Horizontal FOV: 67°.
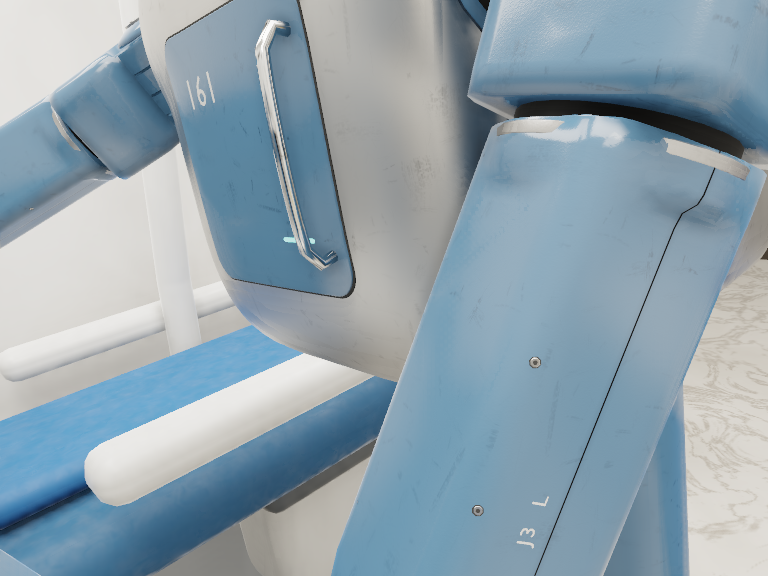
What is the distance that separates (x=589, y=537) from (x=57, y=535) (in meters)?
1.072

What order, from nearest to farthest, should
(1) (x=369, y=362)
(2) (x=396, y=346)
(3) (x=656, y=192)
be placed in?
1. (3) (x=656, y=192)
2. (2) (x=396, y=346)
3. (1) (x=369, y=362)

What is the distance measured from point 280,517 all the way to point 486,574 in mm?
1441

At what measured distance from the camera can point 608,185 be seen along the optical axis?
0.197 m

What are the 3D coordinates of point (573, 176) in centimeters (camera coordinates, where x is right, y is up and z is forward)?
(6.6, 3.9, 20.1)

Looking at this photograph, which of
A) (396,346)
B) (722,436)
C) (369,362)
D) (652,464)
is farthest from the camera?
(722,436)

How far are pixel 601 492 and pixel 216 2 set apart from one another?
0.343m

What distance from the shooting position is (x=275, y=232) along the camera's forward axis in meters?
0.385

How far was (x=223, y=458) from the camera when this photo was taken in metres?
1.184

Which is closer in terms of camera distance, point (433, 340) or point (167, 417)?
point (433, 340)

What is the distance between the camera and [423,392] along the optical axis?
0.248 meters

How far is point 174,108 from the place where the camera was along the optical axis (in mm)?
455

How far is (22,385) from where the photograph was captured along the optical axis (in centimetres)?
180.0

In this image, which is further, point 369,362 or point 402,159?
point 369,362

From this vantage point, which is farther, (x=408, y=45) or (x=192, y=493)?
(x=192, y=493)

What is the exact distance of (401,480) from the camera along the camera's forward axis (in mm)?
244

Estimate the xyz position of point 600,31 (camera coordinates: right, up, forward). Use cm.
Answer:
(7.4, 8.8, 19.9)

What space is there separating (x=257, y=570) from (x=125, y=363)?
0.819m

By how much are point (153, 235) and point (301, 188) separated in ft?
4.915

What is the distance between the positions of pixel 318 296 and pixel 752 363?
2970 mm

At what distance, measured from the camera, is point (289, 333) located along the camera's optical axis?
447 millimetres

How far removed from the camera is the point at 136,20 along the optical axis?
1.821 ft

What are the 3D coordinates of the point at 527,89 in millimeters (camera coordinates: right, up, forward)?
(54, 75, 220)
